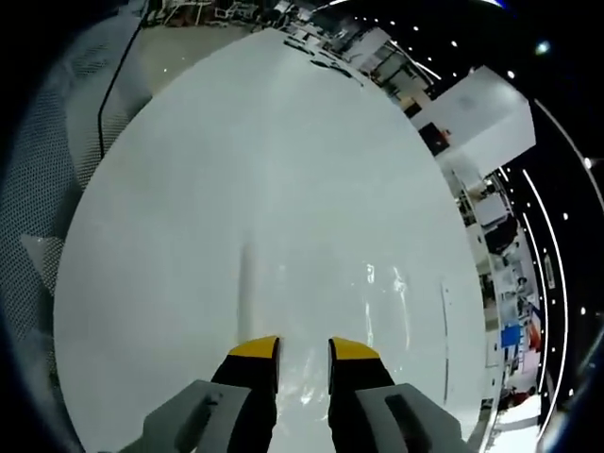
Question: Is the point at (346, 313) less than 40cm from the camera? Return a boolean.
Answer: true

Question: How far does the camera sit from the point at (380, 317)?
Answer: around 21.9cm

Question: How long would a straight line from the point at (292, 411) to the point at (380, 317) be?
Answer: around 15.0cm

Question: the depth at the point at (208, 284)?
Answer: around 13.8cm

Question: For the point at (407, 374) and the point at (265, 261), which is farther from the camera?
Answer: the point at (407, 374)

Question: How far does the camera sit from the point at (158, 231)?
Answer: around 12.8cm

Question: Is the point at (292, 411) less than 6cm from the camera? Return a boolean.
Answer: false

